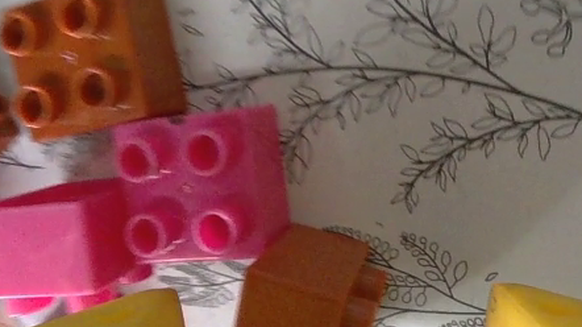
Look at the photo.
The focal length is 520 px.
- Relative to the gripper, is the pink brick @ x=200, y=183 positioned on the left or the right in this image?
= left
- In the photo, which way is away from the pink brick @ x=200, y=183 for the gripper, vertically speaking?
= down
